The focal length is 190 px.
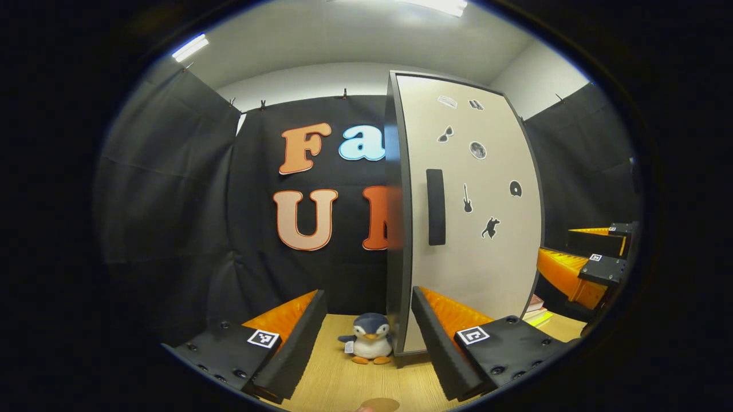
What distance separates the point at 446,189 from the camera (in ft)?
1.054

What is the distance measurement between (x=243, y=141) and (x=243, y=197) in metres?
0.403

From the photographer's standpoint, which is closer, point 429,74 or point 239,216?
point 429,74

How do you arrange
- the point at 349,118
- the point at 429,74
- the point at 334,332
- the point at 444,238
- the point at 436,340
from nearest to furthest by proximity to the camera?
the point at 436,340 < the point at 444,238 < the point at 429,74 < the point at 334,332 < the point at 349,118

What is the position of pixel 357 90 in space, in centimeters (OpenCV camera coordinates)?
(-4.0, -86.7, 96.3)

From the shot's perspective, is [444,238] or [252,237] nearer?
[444,238]

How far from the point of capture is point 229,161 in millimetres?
830

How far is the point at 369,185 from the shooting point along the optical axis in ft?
2.658

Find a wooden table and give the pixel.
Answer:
[338,383]

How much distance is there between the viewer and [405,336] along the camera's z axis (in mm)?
300

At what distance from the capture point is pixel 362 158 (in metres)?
0.849

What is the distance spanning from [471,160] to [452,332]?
36.2 centimetres

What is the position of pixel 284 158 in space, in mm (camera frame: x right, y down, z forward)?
(-412, -295, 856)

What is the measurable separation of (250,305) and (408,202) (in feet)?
3.401

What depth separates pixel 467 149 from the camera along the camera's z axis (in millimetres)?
326

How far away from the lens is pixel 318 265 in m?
0.779

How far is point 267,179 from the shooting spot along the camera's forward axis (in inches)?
33.41

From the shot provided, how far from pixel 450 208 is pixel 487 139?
0.219 metres
